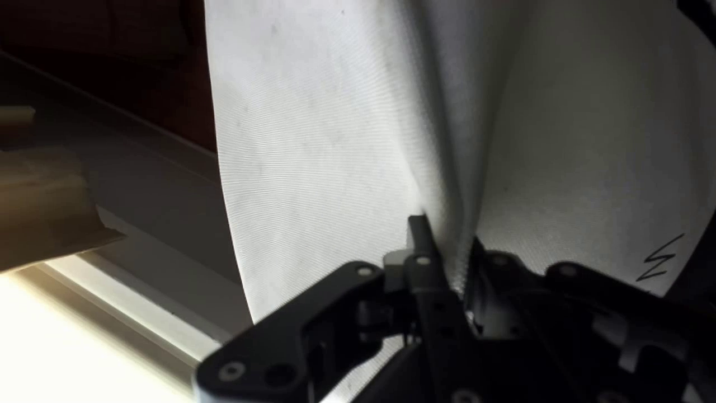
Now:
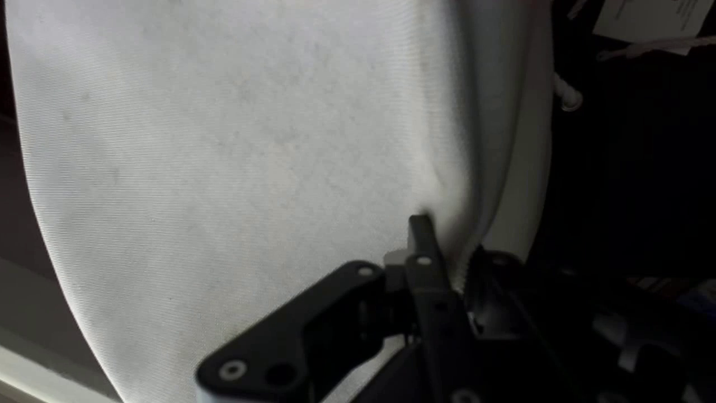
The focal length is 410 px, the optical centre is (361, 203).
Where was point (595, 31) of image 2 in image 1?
out of view
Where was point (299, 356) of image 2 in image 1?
on the gripper
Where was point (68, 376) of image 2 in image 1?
hidden
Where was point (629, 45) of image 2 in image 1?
out of view
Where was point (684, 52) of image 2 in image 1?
out of view
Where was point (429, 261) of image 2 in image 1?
on the gripper
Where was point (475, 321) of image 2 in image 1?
on the gripper
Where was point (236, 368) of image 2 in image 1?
on the gripper
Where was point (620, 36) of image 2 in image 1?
out of view
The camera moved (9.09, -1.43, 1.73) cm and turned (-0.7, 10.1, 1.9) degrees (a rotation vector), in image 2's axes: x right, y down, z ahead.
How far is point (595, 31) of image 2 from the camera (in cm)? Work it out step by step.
Same point in image 1: out of view, so can't triangulate
Depth by eye ~ 57.6 cm
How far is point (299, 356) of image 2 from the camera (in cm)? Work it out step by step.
Same point in image 1: it moves with the camera, so can't triangulate
Depth by eye ~ 8.9 cm
